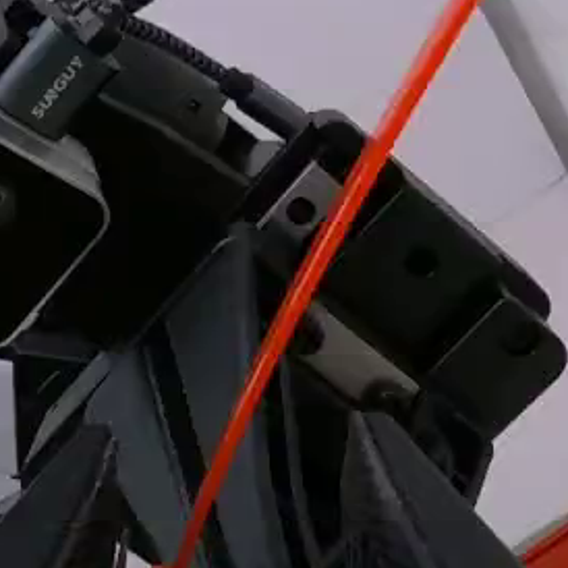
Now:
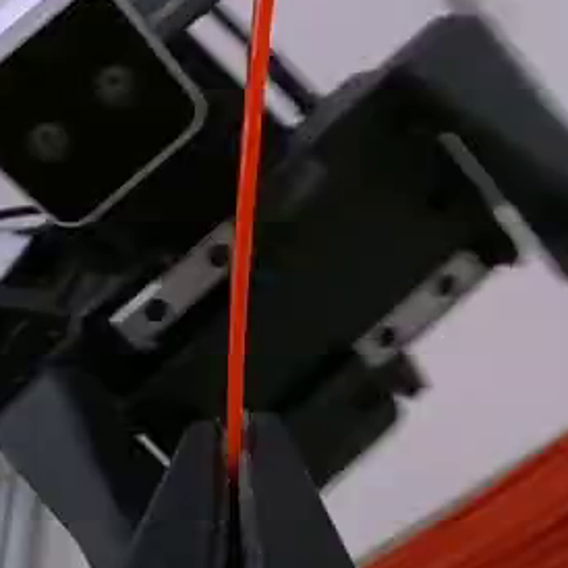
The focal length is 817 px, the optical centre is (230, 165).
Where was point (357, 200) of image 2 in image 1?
moved
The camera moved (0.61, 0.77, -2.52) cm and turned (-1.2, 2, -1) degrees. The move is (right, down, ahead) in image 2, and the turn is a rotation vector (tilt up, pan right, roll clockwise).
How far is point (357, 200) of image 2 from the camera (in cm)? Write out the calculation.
In image 1: it moved, so can't triangulate
Depth ≈ 19.1 cm
